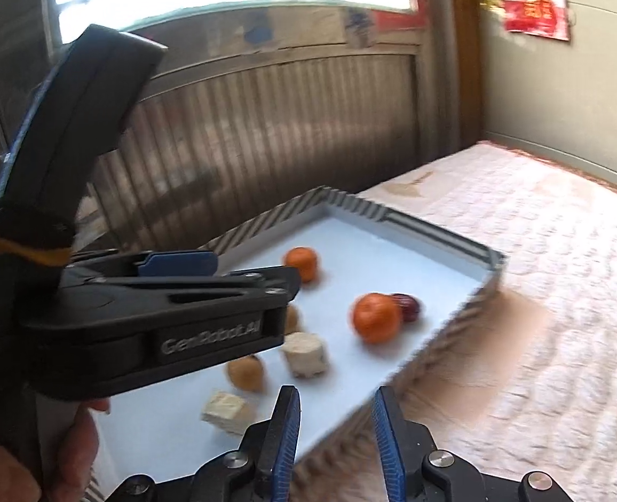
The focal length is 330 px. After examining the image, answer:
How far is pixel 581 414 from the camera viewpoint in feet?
0.445

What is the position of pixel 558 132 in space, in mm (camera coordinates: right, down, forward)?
(577, -321, 585)

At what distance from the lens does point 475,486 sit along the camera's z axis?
5.4cm

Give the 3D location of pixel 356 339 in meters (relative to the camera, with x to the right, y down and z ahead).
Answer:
(0.034, 0.063, 0.226)

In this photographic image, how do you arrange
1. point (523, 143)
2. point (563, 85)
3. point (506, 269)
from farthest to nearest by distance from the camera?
1. point (523, 143)
2. point (563, 85)
3. point (506, 269)

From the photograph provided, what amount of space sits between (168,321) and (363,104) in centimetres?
56.9

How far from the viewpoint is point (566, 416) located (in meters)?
0.139

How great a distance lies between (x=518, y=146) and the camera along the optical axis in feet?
2.248

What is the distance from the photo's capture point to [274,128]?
460 mm

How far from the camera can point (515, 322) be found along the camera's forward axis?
21.2 centimetres

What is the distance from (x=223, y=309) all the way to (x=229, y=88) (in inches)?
15.56

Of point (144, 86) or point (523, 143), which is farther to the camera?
point (523, 143)

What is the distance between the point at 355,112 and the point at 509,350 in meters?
0.477

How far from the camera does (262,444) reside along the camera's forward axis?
0.252 feet

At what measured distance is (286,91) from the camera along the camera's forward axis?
17.70 inches

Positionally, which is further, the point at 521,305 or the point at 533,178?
the point at 533,178

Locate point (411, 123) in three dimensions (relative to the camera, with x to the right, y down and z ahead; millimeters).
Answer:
(213, -284, 649)

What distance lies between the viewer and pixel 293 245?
0.346 m

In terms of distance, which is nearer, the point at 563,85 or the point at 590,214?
the point at 590,214

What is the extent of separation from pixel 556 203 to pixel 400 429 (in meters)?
0.441

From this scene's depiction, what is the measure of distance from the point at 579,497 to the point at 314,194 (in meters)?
0.369

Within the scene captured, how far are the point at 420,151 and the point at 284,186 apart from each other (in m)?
0.365

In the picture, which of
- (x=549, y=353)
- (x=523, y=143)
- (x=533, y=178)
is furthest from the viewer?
(x=523, y=143)
